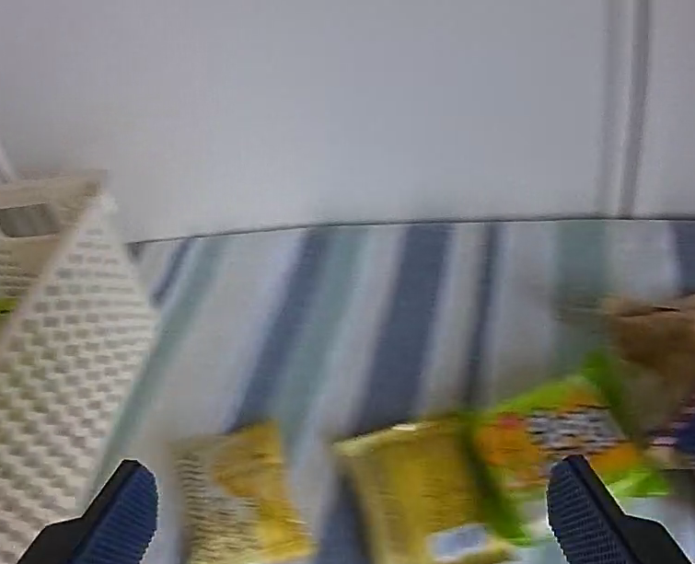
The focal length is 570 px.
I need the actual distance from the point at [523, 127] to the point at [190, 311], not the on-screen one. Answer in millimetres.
About 218 mm

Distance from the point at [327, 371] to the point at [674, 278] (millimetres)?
About 194 mm

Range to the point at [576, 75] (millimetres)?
About 260 mm

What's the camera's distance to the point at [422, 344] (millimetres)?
About 282 mm

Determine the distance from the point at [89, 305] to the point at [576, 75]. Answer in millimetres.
About 267 mm

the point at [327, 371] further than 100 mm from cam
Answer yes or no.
Yes

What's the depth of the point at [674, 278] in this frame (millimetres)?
About 273 mm

